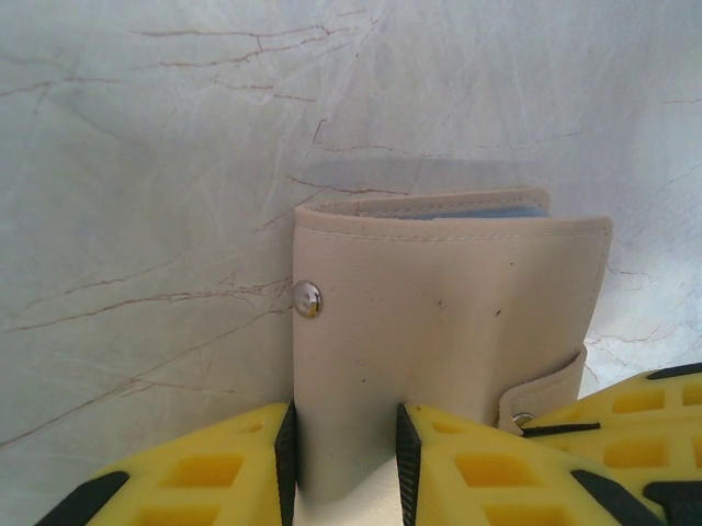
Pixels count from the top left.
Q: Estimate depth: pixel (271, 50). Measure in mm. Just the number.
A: 73
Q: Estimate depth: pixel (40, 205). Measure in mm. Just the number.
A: 63
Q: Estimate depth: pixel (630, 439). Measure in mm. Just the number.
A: 81
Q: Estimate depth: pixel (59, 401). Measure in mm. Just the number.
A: 71
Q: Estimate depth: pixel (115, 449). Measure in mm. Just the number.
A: 78
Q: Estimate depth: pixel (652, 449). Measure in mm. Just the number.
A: 77
